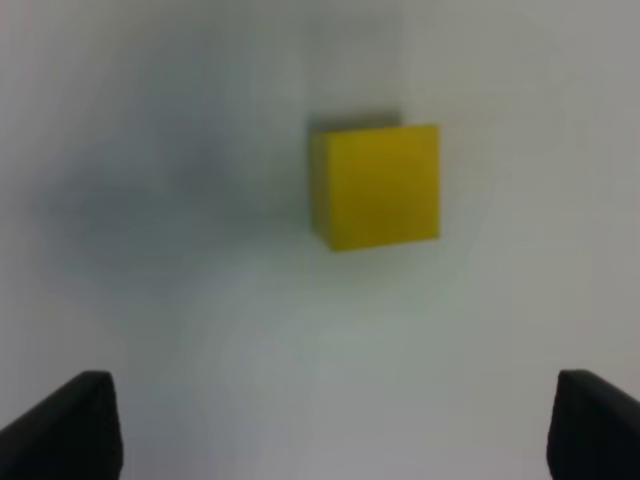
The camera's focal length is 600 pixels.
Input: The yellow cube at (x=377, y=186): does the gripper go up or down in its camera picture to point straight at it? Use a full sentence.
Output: In the wrist camera frame, the gripper points at the yellow cube at (x=377, y=186) by going up.
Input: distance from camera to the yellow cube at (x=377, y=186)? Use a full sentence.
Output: The camera's distance to the yellow cube at (x=377, y=186) comes out to 0.194 meters.
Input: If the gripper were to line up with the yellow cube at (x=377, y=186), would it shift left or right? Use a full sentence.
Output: Compared with the jaws, the yellow cube at (x=377, y=186) is off to the right.
